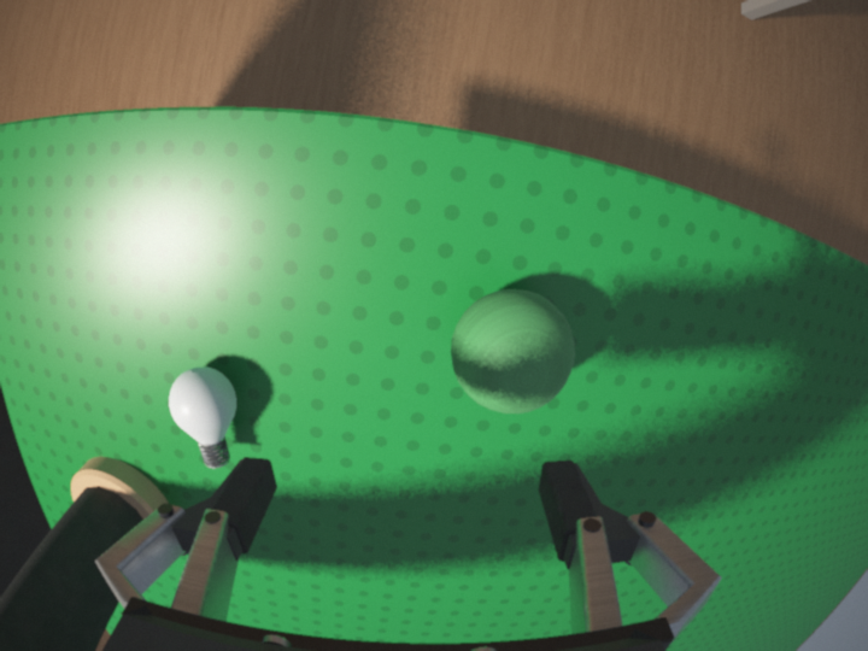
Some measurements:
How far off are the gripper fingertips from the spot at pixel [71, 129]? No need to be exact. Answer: ~0.26 meters
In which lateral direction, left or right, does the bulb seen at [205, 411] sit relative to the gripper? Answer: left
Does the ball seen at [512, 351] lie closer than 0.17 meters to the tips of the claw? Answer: yes
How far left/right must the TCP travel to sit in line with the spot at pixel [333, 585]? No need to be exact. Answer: 0.07 meters left
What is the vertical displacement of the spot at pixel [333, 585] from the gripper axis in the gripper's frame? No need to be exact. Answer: 0.20 meters down
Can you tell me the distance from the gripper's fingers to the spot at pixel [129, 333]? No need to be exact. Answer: ~0.20 meters
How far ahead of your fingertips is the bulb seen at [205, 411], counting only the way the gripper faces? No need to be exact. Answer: ~0.07 meters
